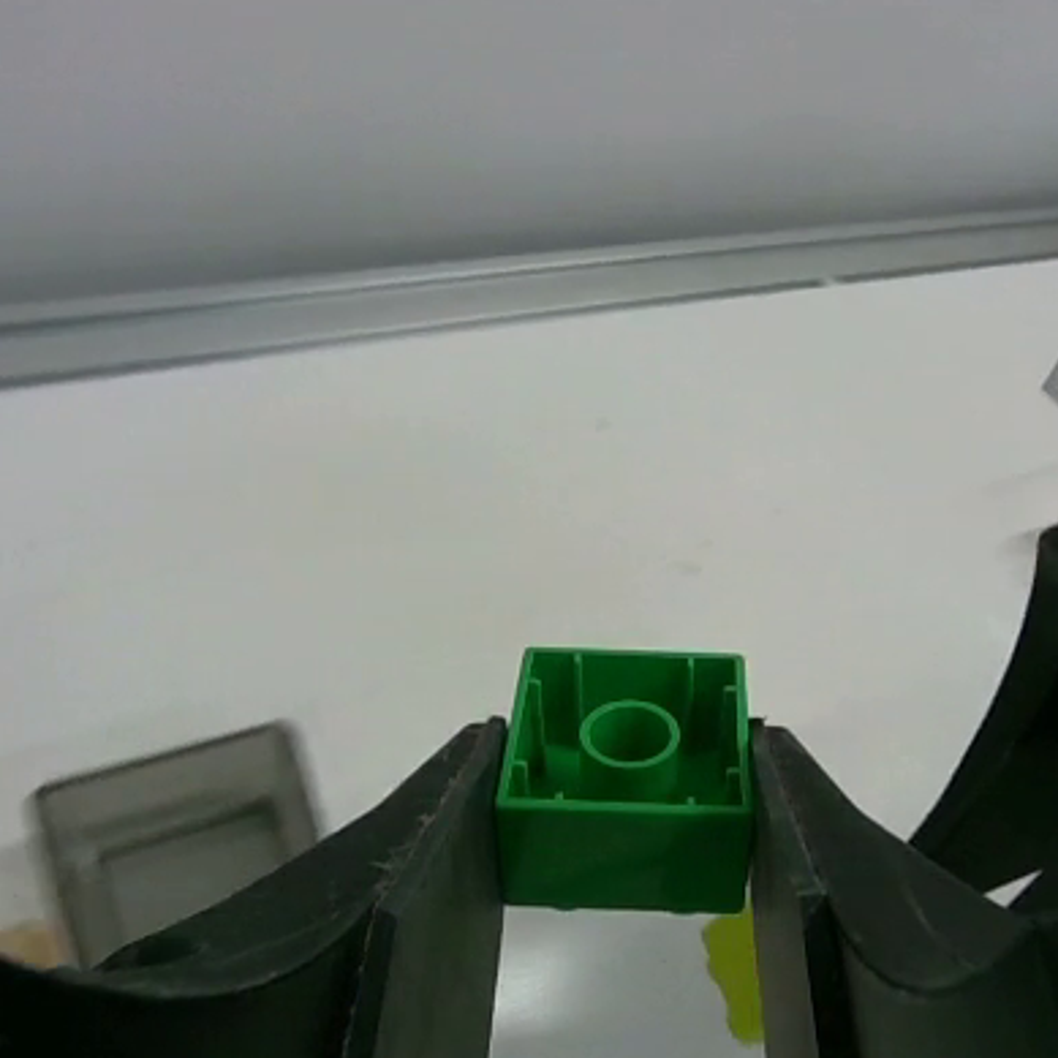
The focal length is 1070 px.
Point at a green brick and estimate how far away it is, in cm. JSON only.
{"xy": [626, 779], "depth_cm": 13.7}
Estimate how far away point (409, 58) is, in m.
0.459
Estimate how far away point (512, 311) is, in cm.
55.0
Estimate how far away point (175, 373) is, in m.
0.471
